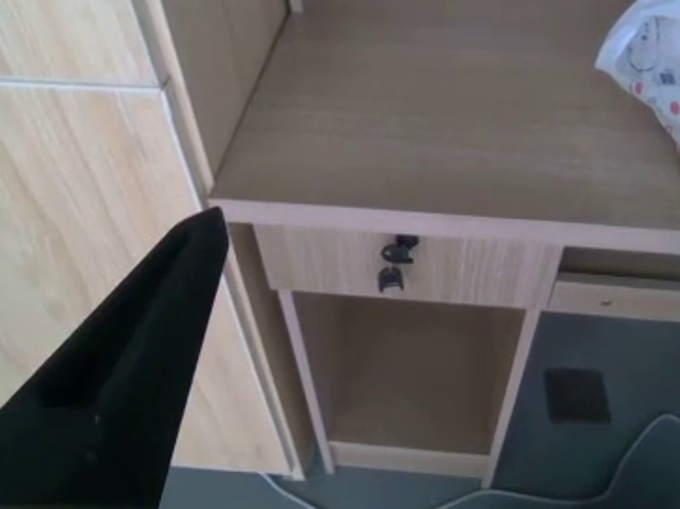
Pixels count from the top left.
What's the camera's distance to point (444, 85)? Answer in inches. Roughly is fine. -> 24in
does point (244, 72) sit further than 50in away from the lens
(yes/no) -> no
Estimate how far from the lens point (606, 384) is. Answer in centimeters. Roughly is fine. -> 106cm
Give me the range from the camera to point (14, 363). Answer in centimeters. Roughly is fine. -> 79cm
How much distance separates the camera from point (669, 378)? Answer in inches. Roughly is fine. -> 42in
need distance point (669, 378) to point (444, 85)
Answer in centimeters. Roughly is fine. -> 77cm
